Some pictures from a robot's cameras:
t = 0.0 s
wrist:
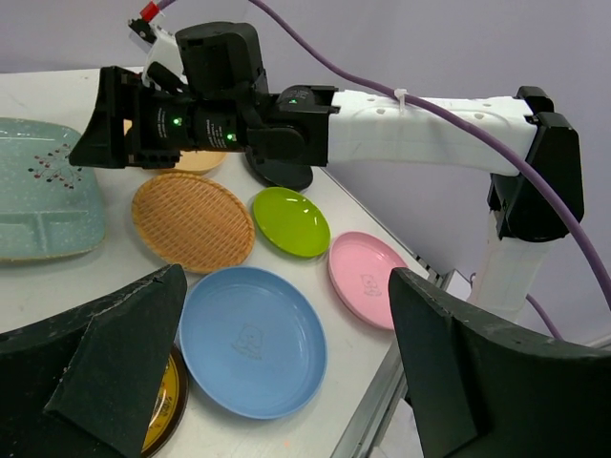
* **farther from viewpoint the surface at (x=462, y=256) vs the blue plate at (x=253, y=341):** The surface at (x=462, y=256)
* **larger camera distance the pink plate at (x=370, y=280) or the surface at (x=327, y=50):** The surface at (x=327, y=50)
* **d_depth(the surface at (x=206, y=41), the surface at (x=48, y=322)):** 22.9 cm
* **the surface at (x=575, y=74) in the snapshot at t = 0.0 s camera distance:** 59.2 cm
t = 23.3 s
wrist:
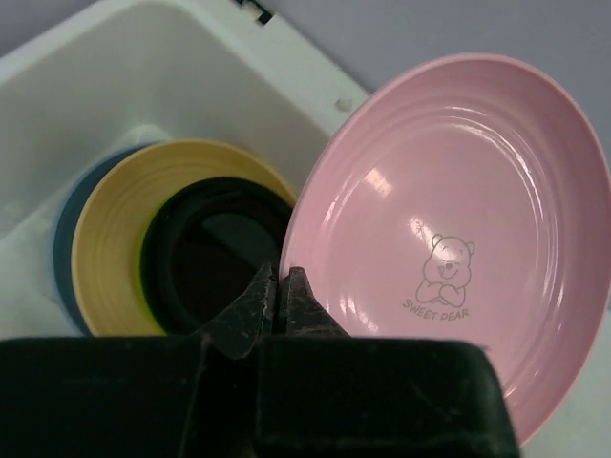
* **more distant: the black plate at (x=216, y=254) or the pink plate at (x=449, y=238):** The black plate
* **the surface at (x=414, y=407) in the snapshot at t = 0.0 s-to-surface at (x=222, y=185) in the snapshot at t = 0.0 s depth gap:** 52.1 cm
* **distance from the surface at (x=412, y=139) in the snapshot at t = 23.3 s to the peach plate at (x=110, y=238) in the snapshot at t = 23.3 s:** 21.2 cm
